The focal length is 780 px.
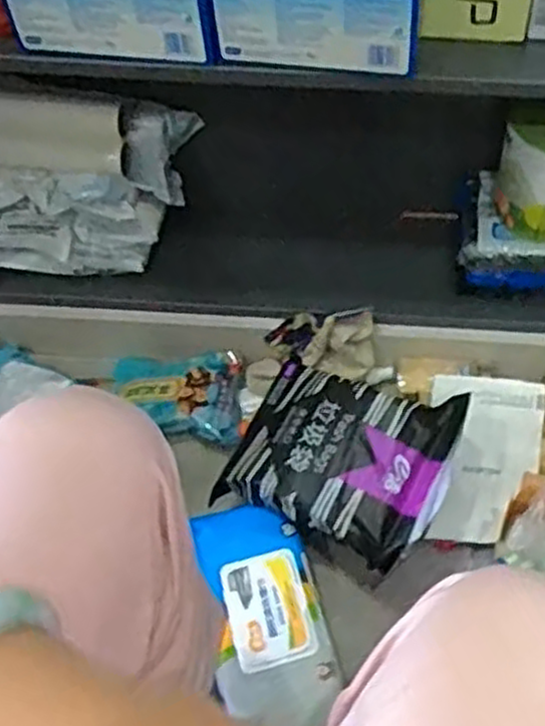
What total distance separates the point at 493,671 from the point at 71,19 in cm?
64.2

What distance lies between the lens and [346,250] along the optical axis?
43.69 inches

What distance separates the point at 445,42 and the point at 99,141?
42.2 cm

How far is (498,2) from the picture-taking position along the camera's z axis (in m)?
0.713

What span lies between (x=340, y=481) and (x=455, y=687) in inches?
16.92

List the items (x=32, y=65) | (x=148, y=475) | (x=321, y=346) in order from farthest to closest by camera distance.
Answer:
(x=321, y=346) > (x=32, y=65) > (x=148, y=475)

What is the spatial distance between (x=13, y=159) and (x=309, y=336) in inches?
15.89

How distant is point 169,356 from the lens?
104.4cm

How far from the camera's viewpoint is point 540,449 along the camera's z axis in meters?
0.871

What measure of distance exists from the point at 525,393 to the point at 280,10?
47.7 cm

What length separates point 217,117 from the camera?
98.9 cm

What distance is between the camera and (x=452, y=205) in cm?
103.5

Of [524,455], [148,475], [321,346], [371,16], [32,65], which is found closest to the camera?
[148,475]

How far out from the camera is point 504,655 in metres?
0.355

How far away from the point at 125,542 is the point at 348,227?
2.453 feet

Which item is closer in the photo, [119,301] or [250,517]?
[250,517]

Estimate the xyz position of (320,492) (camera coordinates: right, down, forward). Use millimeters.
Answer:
(50, 130, 787)

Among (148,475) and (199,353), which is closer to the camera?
(148,475)

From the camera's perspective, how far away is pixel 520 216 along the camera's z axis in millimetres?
903

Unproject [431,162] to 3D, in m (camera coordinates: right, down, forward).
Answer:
(0.212, -0.267, 1.014)

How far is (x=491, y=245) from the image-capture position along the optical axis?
0.909 metres

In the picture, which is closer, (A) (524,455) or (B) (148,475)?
(B) (148,475)

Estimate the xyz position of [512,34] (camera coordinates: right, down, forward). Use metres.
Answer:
(0.234, -0.322, 0.732)
